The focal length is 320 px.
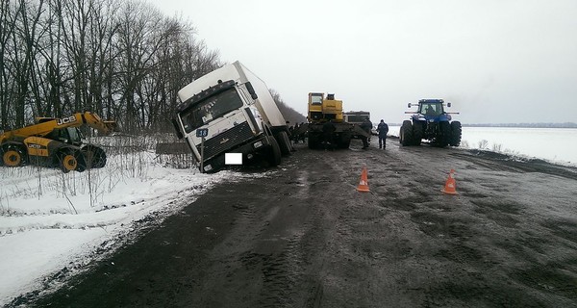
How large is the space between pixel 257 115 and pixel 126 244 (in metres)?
7.09

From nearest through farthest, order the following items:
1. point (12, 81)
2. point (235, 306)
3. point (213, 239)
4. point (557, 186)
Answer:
point (235, 306), point (213, 239), point (557, 186), point (12, 81)

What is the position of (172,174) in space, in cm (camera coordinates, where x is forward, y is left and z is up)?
(982, 359, -64)

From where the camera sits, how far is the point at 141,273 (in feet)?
11.1

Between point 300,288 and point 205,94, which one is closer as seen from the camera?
point 300,288

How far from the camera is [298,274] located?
3.31 meters

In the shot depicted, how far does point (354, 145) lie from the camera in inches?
864

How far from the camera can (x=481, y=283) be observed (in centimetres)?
315

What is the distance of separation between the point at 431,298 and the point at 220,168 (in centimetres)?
863

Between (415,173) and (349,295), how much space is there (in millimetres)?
7734

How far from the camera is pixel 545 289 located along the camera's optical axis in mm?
3066

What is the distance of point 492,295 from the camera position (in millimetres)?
2941

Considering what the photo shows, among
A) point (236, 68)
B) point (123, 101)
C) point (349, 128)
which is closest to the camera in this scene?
point (236, 68)

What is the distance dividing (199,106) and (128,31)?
2996cm

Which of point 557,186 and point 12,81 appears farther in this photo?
point 12,81

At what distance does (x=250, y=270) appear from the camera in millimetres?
3424

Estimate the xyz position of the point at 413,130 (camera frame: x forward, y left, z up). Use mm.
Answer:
(19359, -7656, 1437)

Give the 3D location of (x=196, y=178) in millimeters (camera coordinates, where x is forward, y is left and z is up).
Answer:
(9211, 2666, -712)

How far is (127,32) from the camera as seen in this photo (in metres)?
34.0

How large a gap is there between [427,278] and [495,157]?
597 inches

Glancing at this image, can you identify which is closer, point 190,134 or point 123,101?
point 190,134

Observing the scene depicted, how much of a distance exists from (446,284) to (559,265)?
5.21ft

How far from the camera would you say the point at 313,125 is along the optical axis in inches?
705
